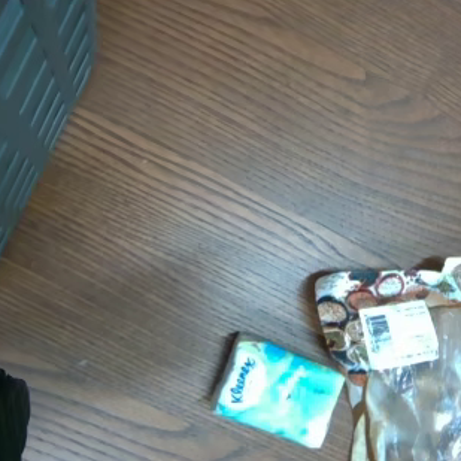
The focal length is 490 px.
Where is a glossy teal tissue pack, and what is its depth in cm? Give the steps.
Position in the image: (278, 390)
Endpoints: (226, 371), (332, 411)
Apparent size = sqrt((332 - 226)^2 + (411 - 371)^2) = 113 px
Actual size: about 7.5 cm
Depth = focal length * actual size / apparent size = 490 * 7.5 / 113 = 32.5 cm
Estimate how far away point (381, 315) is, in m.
0.320
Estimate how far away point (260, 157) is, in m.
0.348
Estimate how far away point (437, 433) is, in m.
0.326
